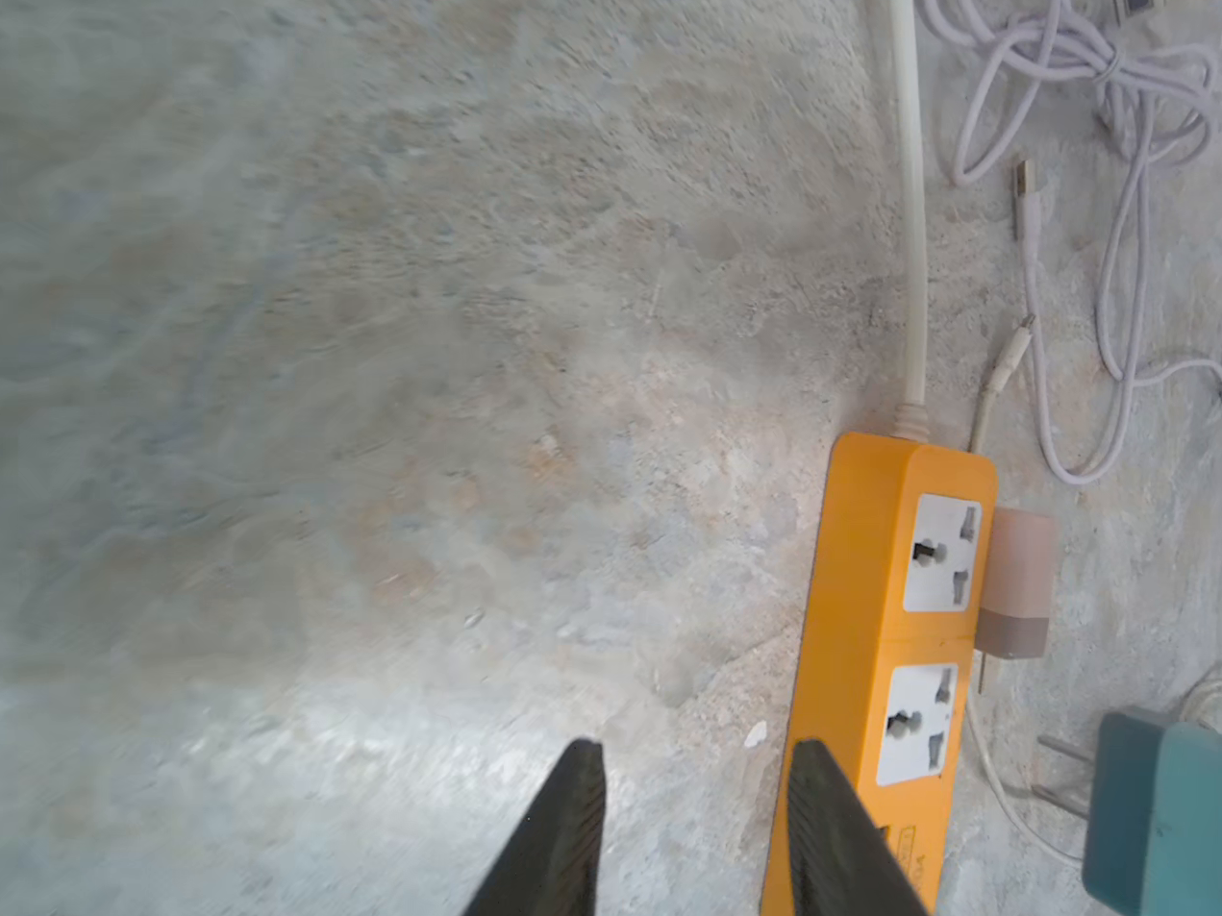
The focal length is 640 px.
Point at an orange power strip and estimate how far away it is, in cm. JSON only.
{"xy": [909, 502], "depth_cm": 18.2}
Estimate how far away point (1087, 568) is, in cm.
29.6
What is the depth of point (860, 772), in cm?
17.8
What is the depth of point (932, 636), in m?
0.191
